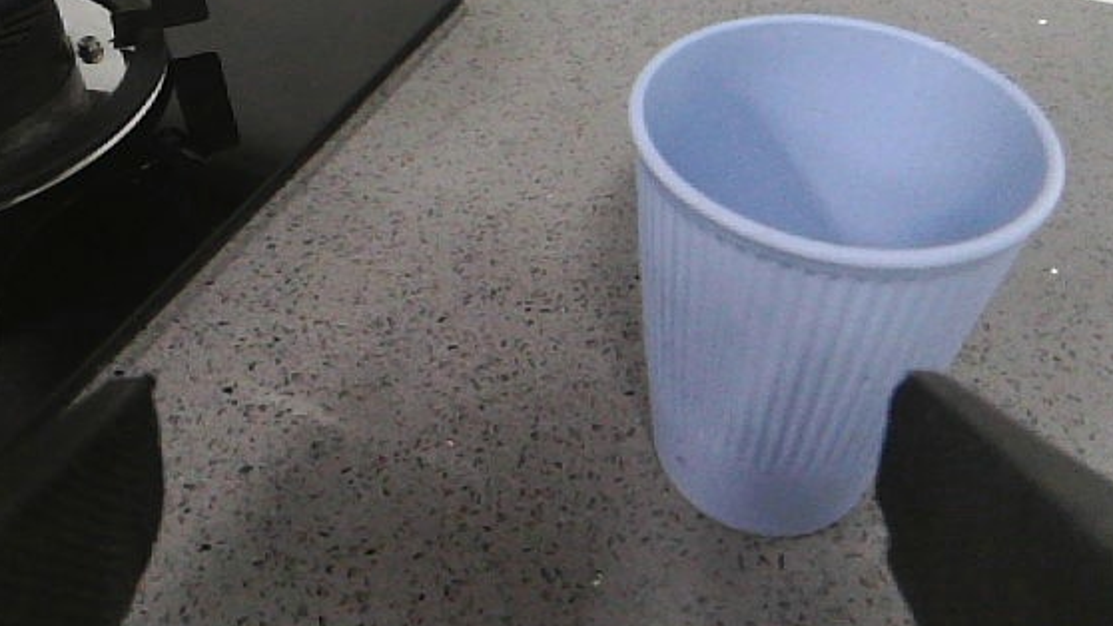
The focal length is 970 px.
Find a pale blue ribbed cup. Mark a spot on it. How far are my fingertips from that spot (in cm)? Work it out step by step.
Where the fingertips would meet: at (543, 445), depth: about 11.7 cm
Pale blue ribbed cup: at (846, 180), depth: about 23.6 cm
Ahead = object depth - fingertip depth = 23.6 - 11.7 = 11.9 cm
Right of the fingertips: about 7.4 cm
Down from the fingertips: about -3.2 cm
Total distance = sqrt(ahead^2 + right^2 + down^2) = sqrt(11.9^2 + 7.4^2 + (-3.2)^2) = 14.4 cm
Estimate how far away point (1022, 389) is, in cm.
27.8
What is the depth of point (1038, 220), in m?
0.172
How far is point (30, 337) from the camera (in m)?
0.281
